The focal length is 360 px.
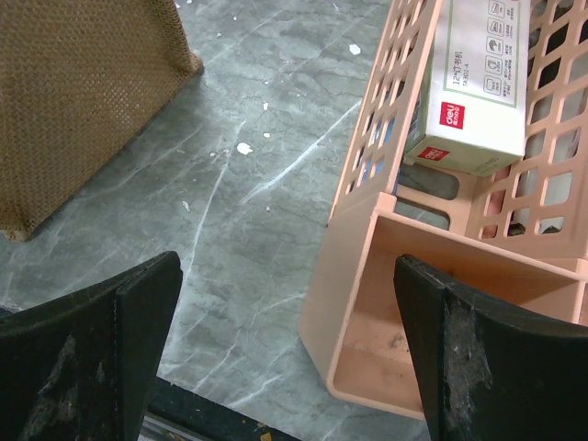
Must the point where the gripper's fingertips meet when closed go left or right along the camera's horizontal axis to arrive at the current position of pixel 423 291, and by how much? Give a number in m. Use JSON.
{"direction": "right", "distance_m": 0.043}

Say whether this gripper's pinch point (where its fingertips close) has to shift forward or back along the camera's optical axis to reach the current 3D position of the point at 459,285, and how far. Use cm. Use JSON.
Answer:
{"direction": "back", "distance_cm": 4.4}

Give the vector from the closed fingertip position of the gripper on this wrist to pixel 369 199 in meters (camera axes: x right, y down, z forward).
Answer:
(0.028, -0.023, -0.016)

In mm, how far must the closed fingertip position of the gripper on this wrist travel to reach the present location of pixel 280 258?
57

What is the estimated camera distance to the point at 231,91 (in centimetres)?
21.3

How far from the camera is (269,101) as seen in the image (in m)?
0.215

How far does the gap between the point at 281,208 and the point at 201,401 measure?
0.121 metres

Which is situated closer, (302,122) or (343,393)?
(343,393)

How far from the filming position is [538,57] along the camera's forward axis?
0.652ft

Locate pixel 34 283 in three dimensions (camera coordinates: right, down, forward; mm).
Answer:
(-140, 34, 188)

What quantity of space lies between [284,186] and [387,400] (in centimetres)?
12.5

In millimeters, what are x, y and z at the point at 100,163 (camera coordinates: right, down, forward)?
(-108, -30, 193)

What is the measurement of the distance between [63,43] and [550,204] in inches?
8.28

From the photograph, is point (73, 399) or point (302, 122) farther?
point (302, 122)

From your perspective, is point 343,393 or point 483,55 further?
point 483,55

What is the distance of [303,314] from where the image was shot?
19.4 centimetres

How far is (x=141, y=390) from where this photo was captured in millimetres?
110

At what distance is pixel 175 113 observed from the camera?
207 millimetres

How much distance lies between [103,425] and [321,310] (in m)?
0.090

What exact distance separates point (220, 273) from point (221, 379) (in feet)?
0.188

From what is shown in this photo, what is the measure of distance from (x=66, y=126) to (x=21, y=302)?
0.098 meters

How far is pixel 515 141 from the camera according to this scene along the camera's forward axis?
7.22 inches

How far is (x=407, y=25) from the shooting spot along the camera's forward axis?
0.182m

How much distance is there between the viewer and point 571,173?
15.3cm

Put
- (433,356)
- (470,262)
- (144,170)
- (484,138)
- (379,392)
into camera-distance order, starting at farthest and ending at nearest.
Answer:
(144,170), (484,138), (470,262), (379,392), (433,356)

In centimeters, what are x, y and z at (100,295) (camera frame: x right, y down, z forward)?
(-5.2, 2.0, 9.3)

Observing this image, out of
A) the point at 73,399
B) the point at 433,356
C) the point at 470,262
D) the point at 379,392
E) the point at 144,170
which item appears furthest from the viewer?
the point at 144,170
